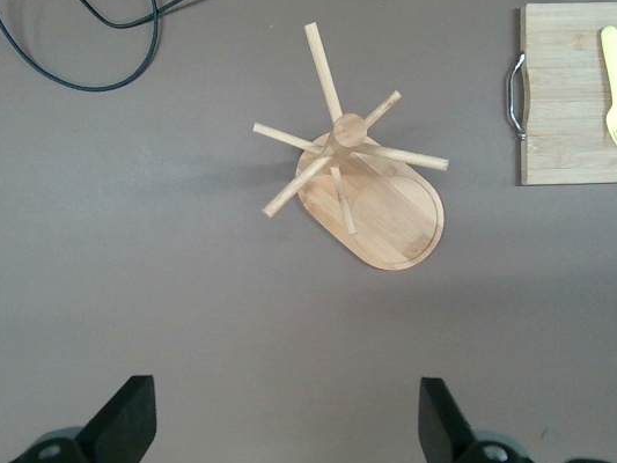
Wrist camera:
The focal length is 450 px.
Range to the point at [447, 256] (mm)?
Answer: 621 mm
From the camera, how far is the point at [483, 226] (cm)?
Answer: 62.0 cm
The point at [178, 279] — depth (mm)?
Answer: 616 mm
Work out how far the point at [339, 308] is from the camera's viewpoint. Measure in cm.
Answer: 62.3 cm
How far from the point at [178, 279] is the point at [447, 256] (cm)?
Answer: 37.2 cm
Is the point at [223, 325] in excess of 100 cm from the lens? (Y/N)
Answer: N
